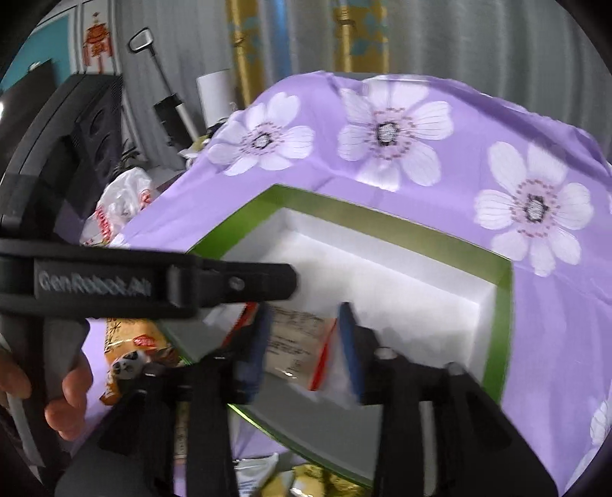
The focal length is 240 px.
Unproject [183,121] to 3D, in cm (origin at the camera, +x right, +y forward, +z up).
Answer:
(-65.8, 98.7, 68.7)

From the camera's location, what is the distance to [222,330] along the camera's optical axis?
0.689ft

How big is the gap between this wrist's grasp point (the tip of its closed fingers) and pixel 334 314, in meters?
0.10

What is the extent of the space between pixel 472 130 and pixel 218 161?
496mm

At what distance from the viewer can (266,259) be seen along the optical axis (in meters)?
0.28

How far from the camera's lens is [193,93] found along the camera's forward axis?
3.432 feet

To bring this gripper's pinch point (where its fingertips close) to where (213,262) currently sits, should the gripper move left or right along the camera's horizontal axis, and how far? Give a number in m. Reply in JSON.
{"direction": "left", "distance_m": 0.035}

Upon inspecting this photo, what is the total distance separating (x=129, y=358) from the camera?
13.6 centimetres

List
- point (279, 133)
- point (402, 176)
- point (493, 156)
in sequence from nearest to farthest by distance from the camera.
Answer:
point (493, 156)
point (402, 176)
point (279, 133)

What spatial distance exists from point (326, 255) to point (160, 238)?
25.9 centimetres

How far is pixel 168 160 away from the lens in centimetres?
162.1

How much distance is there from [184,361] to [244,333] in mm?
76

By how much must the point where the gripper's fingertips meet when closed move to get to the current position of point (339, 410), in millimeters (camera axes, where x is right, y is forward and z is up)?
(24, 22, -89)

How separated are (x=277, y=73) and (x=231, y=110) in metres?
0.28

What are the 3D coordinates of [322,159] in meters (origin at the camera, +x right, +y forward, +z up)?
(0.032, 0.465, 0.188)

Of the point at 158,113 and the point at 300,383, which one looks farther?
the point at 158,113

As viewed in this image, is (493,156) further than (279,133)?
No

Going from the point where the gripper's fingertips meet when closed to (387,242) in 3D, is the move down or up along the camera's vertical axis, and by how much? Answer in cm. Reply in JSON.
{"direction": "up", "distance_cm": 4.4}

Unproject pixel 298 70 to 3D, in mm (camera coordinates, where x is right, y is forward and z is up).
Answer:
(-34, 728, 710)

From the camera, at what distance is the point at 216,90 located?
798mm

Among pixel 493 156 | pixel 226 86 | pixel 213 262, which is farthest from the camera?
pixel 226 86

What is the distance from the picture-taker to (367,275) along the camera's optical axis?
0.25 m

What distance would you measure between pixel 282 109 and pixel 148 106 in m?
1.71

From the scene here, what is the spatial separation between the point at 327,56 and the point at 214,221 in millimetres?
831

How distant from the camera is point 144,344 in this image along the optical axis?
17.4 cm

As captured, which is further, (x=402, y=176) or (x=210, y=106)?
(x=210, y=106)

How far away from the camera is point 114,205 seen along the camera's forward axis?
542 mm
